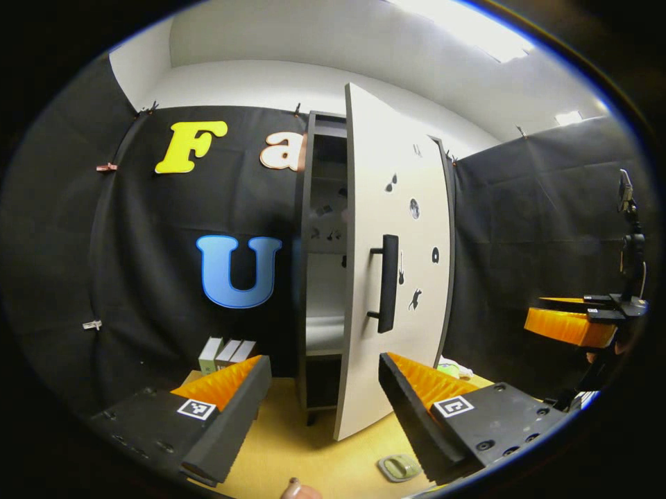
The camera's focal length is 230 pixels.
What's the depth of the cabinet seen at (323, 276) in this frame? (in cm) 73.2 cm, roughly.
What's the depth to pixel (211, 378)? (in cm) Close to 9.2 cm.
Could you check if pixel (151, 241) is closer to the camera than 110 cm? Yes.
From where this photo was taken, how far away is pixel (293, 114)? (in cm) About 91.5 cm from the camera.
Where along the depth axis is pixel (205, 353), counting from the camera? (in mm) Looks like 434 mm.
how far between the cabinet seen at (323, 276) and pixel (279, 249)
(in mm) I get 224 mm.
